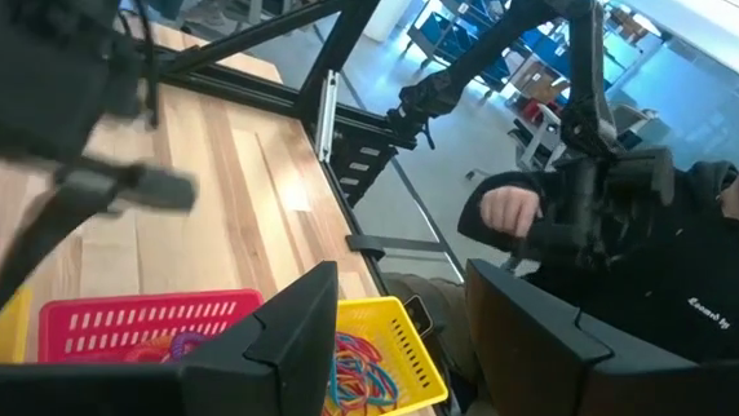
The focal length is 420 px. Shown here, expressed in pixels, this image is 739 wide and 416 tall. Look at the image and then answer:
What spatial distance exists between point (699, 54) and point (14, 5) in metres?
5.243

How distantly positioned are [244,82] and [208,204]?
30.2 cm

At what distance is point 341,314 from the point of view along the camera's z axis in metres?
0.419

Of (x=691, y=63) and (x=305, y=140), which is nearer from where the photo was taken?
(x=305, y=140)

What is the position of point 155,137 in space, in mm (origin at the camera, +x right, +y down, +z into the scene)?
(-266, -87, 516)

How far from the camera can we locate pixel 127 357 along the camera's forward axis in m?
0.322

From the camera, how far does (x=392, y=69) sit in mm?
3884

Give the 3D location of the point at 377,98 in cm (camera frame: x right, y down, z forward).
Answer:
(6.4, -84.7, 324.3)

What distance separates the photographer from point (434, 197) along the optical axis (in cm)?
282.7

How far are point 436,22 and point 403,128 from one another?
3.569 m

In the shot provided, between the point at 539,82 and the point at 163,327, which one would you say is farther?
the point at 539,82

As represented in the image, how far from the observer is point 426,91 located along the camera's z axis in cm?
83.0

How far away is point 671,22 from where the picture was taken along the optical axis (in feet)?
13.535

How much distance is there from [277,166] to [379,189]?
74.70 inches

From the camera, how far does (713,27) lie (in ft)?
12.755

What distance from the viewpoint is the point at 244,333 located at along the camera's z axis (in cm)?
6.6

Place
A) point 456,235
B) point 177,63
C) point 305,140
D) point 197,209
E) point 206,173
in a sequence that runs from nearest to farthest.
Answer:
1. point 197,209
2. point 206,173
3. point 177,63
4. point 305,140
5. point 456,235
